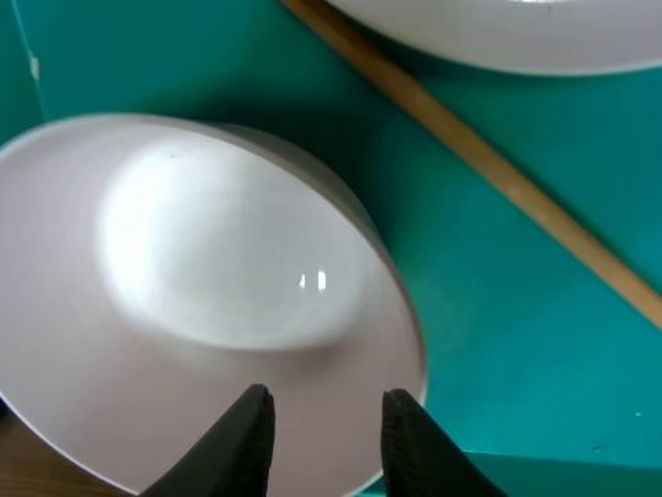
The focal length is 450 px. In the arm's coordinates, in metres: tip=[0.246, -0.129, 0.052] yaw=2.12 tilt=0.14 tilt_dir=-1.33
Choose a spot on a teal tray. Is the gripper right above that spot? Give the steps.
Teal tray: pixel (581, 407)
Spot straight below the gripper: (348, 292)
Gap right in the image ≈ 0.083 m
Gap up in the image ≈ -0.044 m
Image right, in the arm's axes = (cos(yaw), sin(yaw)) = (cos(2.12), sin(2.12)) = (-0.522, 0.853)
Image up, in the arm's axes = (-sin(yaw), cos(yaw)) = (-0.853, -0.522)
Move = gap right × image right + gap up × image up = 0.083 × (-0.522, 0.853) + (-0.044) × (-0.853, -0.522) = (-0.006, 0.094) m
New position = tip + move = (0.246, -0.129) + (-0.006, 0.094) = (0.240, -0.035) m
Distance to move = √((-0.006)² + 0.094²) = 0.094 m
Lined up (within 0.02 m)? 0.094 ≥ 0.02, so no
